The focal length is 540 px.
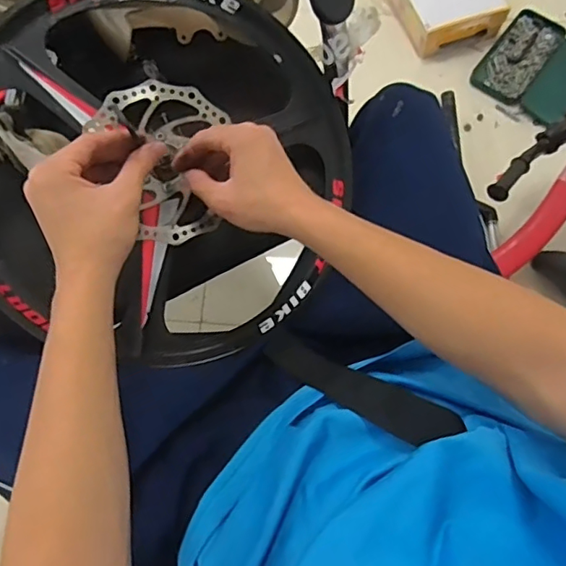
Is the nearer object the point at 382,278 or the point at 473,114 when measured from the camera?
the point at 382,278

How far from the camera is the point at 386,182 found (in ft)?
1.99

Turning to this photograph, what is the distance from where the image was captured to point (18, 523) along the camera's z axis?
0.30 meters

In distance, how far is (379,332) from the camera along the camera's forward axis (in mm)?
515

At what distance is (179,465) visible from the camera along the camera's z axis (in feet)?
1.49

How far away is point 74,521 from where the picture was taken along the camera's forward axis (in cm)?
31.0

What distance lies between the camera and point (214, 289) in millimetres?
1097

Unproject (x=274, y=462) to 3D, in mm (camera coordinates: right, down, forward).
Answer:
(-7, 142, 423)

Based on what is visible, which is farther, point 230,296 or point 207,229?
point 230,296

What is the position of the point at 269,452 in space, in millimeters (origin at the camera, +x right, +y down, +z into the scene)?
(-11, 138, 434)

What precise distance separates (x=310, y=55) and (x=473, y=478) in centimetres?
47.7

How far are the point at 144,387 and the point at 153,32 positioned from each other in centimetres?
47.0

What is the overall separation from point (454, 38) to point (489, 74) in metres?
0.11

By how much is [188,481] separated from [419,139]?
1.449 feet

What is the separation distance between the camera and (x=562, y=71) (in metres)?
1.27

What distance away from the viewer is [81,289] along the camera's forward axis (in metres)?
0.37

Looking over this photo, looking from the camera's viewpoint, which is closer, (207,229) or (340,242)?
(340,242)

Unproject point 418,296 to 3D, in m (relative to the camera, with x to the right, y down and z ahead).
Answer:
(0.099, 0.011, 0.402)

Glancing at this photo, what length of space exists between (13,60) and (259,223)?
0.32 metres

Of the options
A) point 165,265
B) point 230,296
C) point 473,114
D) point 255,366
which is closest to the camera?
point 255,366

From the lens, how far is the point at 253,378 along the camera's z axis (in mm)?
506

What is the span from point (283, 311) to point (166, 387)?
15.4cm

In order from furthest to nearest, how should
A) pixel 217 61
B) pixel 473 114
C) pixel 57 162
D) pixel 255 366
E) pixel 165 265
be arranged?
pixel 473 114 > pixel 217 61 > pixel 165 265 > pixel 255 366 > pixel 57 162
